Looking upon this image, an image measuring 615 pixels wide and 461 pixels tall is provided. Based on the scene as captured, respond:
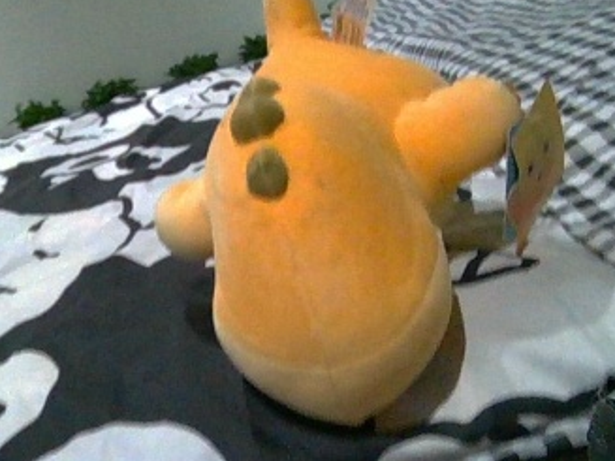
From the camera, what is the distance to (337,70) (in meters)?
0.382

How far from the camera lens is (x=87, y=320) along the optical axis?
452 mm

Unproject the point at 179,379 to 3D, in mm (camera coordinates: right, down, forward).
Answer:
(-63, 73, 361)

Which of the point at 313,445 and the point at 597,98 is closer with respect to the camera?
the point at 313,445

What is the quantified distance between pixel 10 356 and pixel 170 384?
0.132 metres

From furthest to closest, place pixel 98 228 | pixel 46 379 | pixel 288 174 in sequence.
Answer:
pixel 98 228
pixel 46 379
pixel 288 174

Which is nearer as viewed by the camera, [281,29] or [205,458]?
[205,458]

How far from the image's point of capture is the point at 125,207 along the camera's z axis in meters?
0.683

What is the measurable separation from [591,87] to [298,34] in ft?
0.770

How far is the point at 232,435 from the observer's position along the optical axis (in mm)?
317

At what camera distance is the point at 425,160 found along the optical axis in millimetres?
357

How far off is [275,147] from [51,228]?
44.8 centimetres

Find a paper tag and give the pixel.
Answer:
[535, 140]

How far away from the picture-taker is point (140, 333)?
1.365ft

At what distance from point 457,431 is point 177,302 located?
0.673 feet

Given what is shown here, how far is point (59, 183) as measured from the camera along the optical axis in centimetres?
83.8

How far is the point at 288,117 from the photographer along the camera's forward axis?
29.4cm

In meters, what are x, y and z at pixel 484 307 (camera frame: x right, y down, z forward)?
(0.079, 0.036, 0.356)
